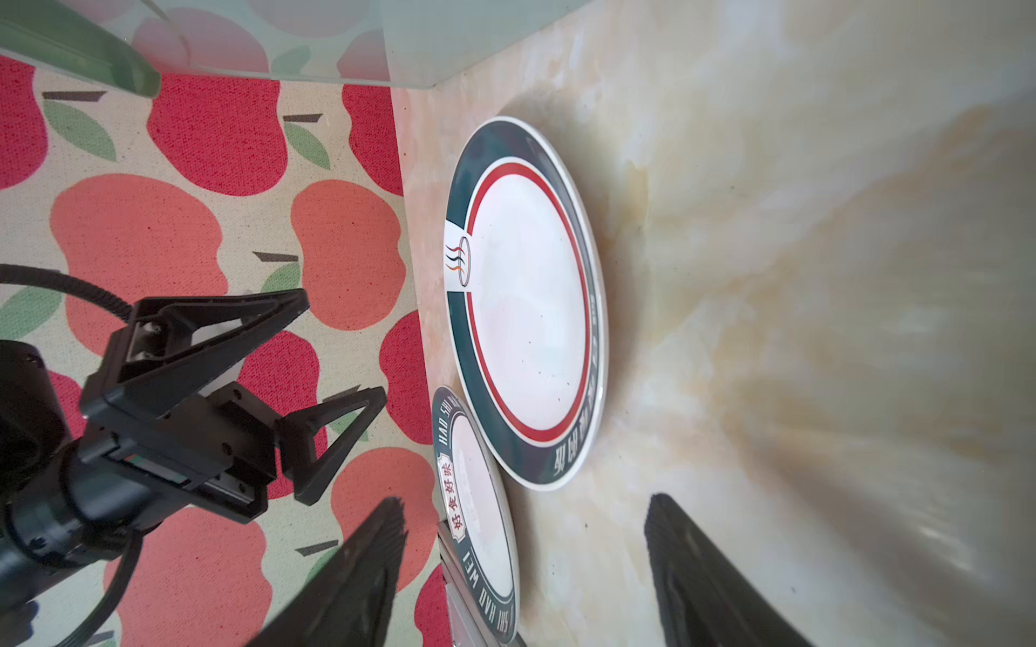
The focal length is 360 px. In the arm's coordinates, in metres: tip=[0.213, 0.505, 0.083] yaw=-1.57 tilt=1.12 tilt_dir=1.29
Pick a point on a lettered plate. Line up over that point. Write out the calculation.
Lettered plate: pixel (519, 252)
Spot straight below the gripper: (686, 447)
Error right in the image ~ -0.109 m
Error up in the image ~ 0.055 m
Image right, in the arm's axes = (cos(yaw), sin(yaw)) = (cos(-1.57), sin(-1.57)) = (0.001, -1.000)
Image up, in the arm's axes = (-sin(yaw), cos(yaw)) = (1.000, 0.001)
Move = error right * image right + error up * image up = -0.109 * (0.001, -1.000) + 0.055 * (1.000, 0.001) = (0.055, 0.109) m
Goal = tip + move = (0.213, 0.505) + (0.055, 0.109) = (0.268, 0.614) m
Length of the move = sqrt(0.055**2 + 0.109**2) = 0.122 m
Lined up before moving (within 0.02 m)? 0.122 >= 0.02, so no
